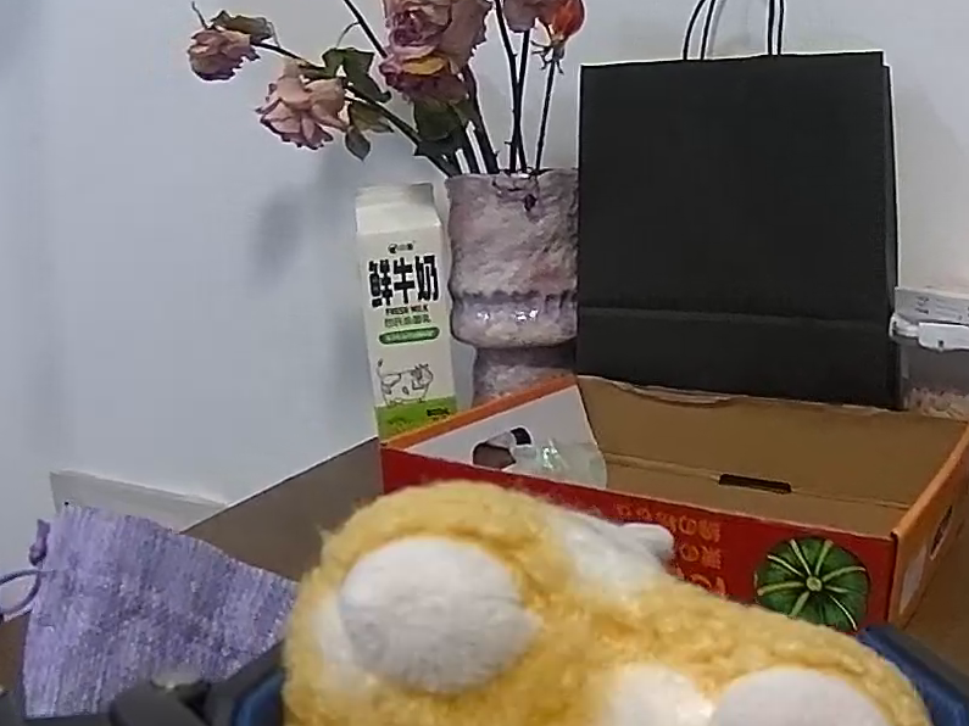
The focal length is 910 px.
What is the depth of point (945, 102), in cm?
68.4
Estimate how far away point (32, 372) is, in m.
1.217
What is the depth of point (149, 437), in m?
1.138
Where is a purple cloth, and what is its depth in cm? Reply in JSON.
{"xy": [131, 598], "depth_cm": 20.9}
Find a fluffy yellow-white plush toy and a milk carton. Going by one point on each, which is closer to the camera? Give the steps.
Fluffy yellow-white plush toy: pixel (504, 681), depth ≈ 9.1 cm
Milk carton: pixel (408, 340), depth ≈ 75.1 cm
Compare the depths: 9.1 < 75.1
Answer: fluffy yellow-white plush toy
